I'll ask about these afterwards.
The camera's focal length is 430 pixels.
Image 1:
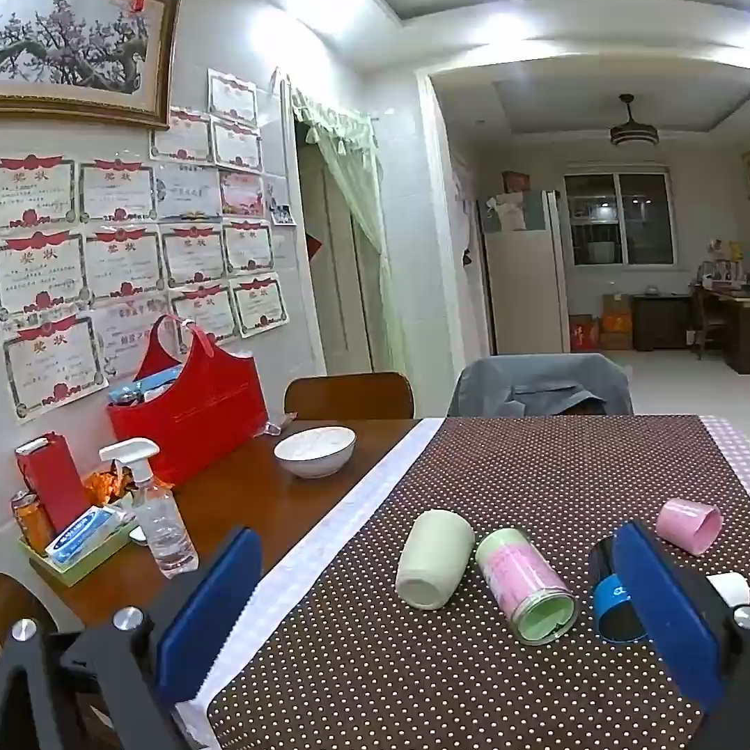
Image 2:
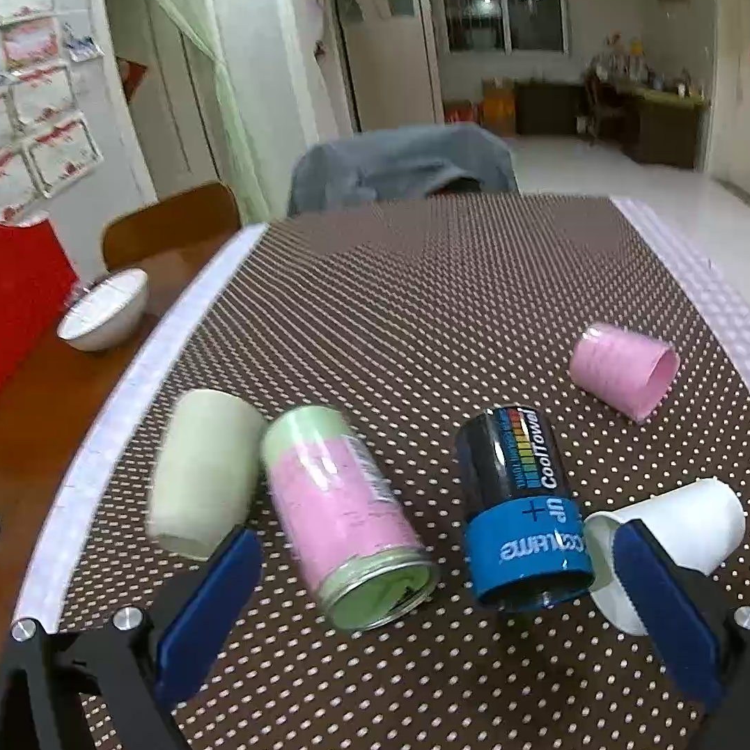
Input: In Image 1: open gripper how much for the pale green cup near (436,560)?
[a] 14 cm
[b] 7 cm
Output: b
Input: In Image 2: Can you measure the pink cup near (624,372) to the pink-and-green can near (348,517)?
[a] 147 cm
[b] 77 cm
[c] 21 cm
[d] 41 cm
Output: c
